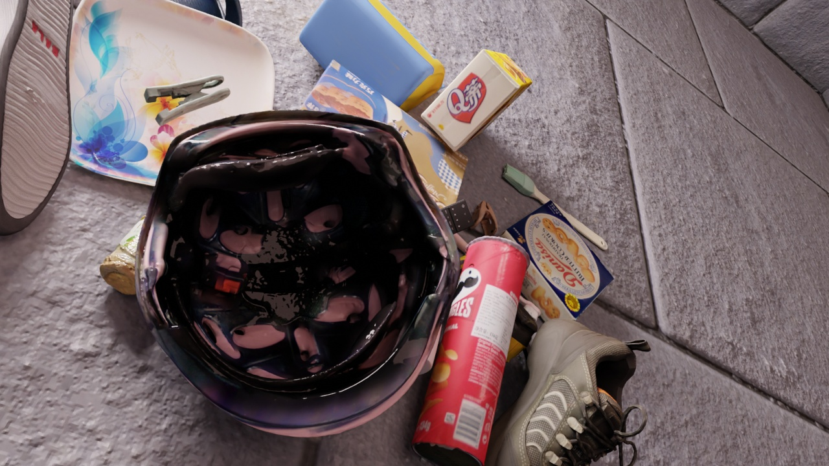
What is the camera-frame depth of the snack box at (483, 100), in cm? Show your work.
Opposite edges: (436, 134), (513, 60)
True span across the line of sight ≈ 14.1 cm
Apparent span = sqrt((513 - 436)^2 + (134 - 60)^2) = 107 px
Focal length ≈ 590 px
Depth = focal length * true span / apparent span = 590 * 14.1 / 107 = 77.7 cm
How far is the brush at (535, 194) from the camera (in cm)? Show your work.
Opposite edges: (503, 167), (606, 250)
True span across the line of sight ≈ 20.4 cm
Apparent span = sqrt((606 - 503)^2 + (250 - 167)^2) = 132 px
Depth = focal length * true span / apparent span = 590 * 20.4 / 132 = 91.2 cm
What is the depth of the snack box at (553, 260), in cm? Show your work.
Opposite edges: (517, 222), (585, 310)
True span across the line of sight ≈ 15.1 cm
Apparent span = sqrt((585 - 517)^2 + (310 - 222)^2) = 111 px
Depth = focal length * true span / apparent span = 590 * 15.1 / 111 = 80.3 cm
